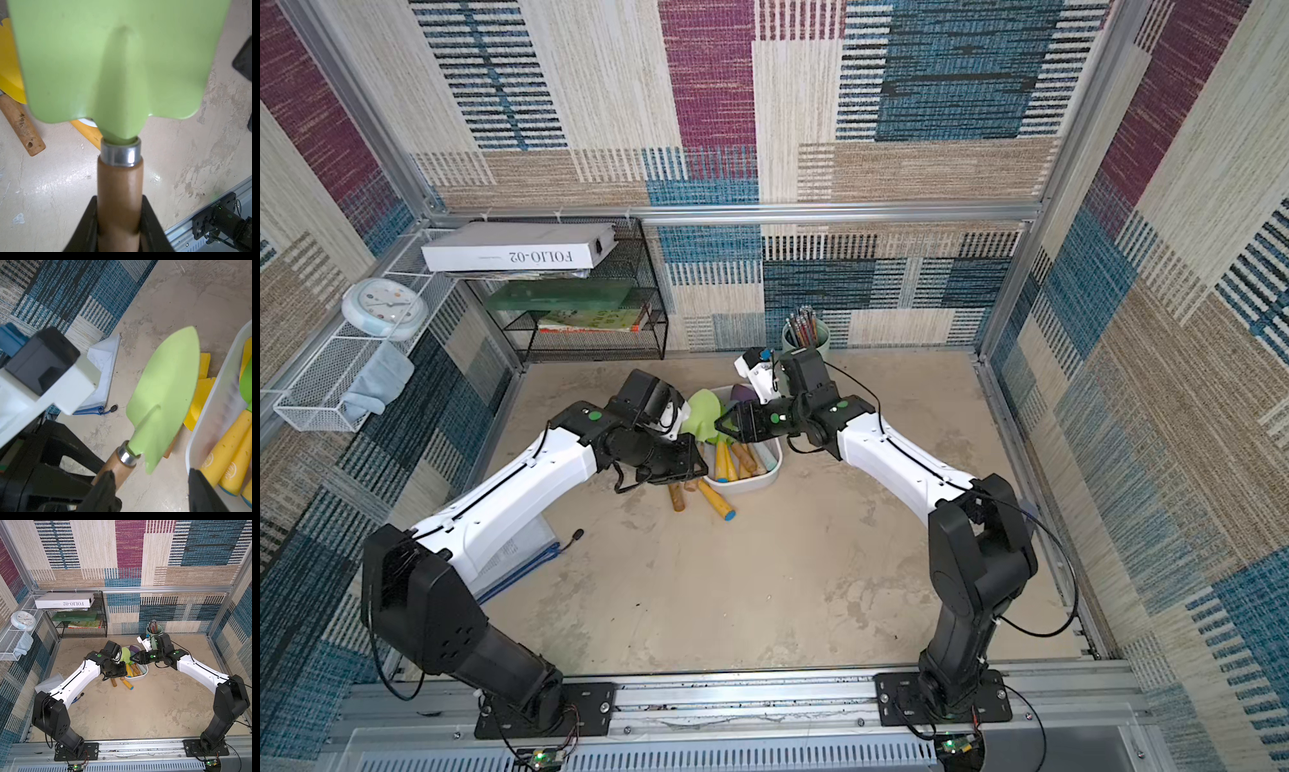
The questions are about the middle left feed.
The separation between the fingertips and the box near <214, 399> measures 17.8 cm.
